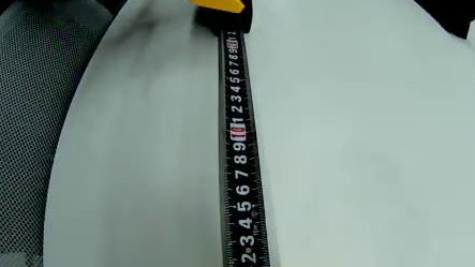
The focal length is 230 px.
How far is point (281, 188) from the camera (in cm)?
14.7
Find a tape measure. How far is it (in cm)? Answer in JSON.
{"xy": [243, 222], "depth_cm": 11.9}
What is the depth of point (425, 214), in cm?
13.5
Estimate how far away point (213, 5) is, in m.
0.160
